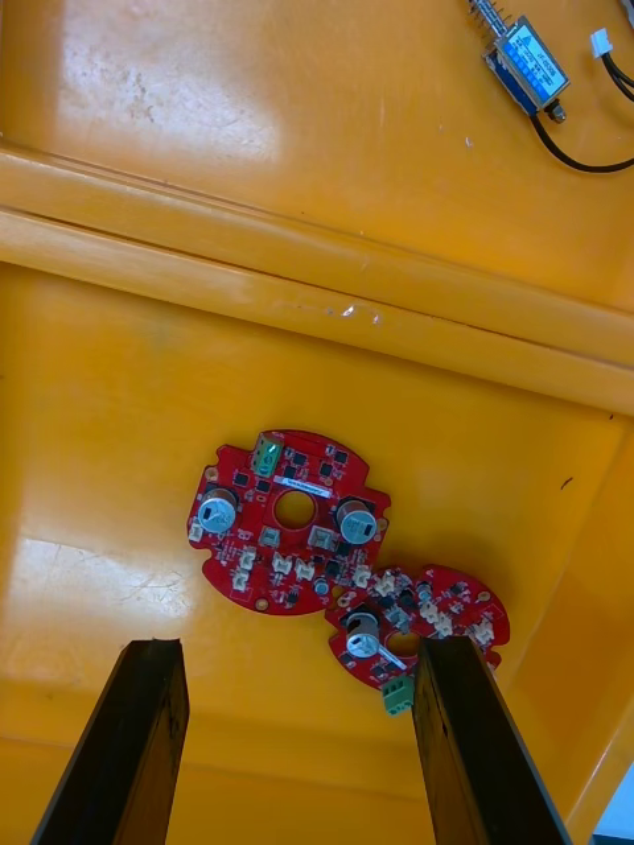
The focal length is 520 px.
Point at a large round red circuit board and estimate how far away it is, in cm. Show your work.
Pixel: (260, 561)
Edge pixels: (197, 493), (377, 552)
Size in pixels = sqrt((377 - 197)^2 + (552 - 493)^2) = 189 px
Actual size ≈ 9.1 cm
Distance = focal length * actual size / size in pixels = 520 * 9.1 / 189 = 25.0 cm
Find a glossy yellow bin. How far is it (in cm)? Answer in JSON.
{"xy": [175, 235], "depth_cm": 15.5}
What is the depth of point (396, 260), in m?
0.158
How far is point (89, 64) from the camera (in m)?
0.195
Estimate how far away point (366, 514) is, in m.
0.232
